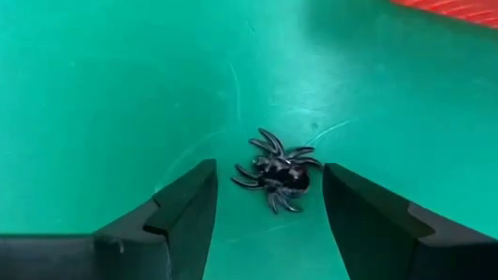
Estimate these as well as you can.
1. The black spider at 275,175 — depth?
0.109 m.
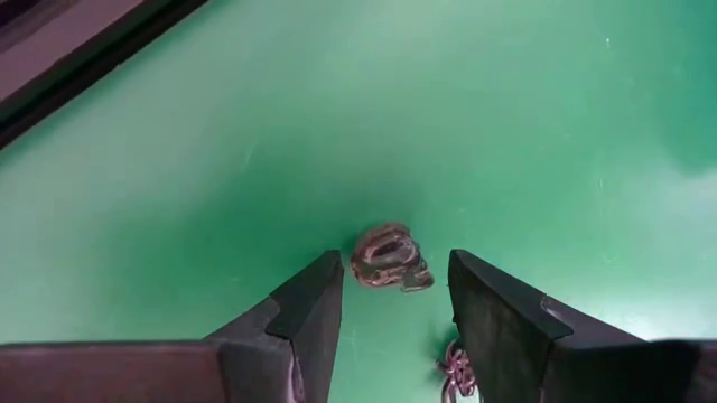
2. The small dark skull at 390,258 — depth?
0.104 m.
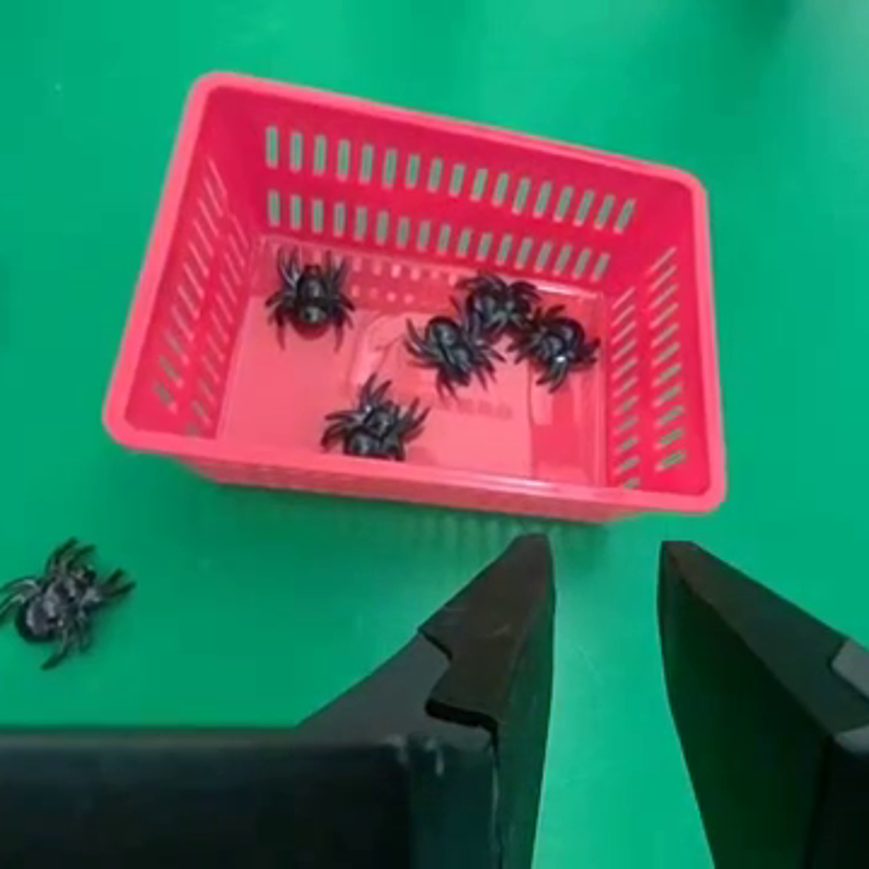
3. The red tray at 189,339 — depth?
0.212 m.
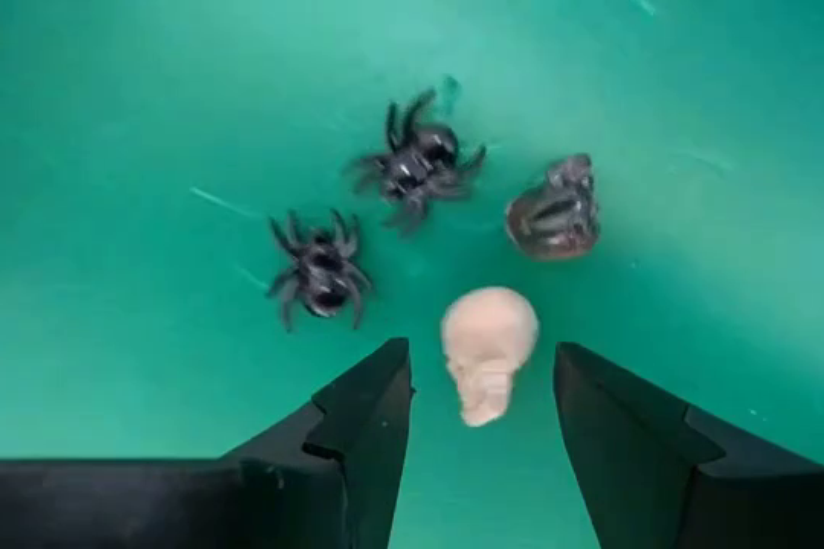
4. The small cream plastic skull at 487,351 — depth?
0.105 m.
